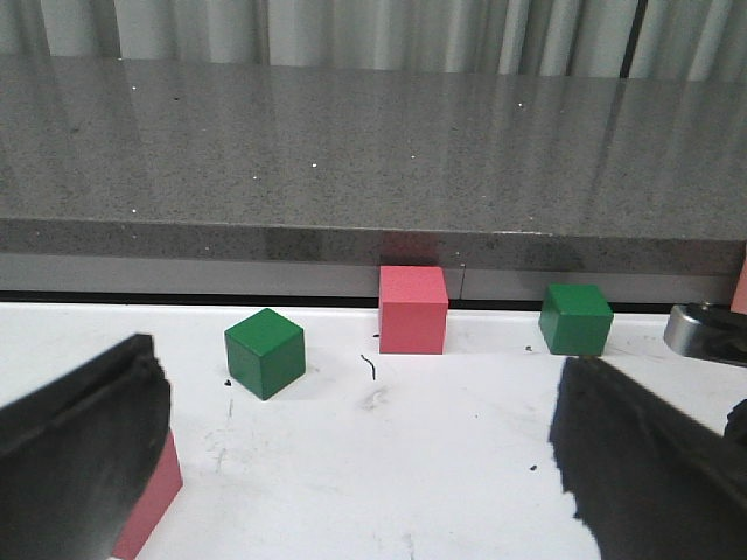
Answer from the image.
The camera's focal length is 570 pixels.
How wide is the green cube @ [265, 349], so I know how far to open the claw in cm?
7.4 cm, roughly.
Ignore everything else; how wide is the pink block @ [413, 300] in cm?
Best guess: 5.9 cm.
Give the depth of the pink block @ [413, 300] relative to the camera. Report lengths in cm.
I'd say 50.0 cm.
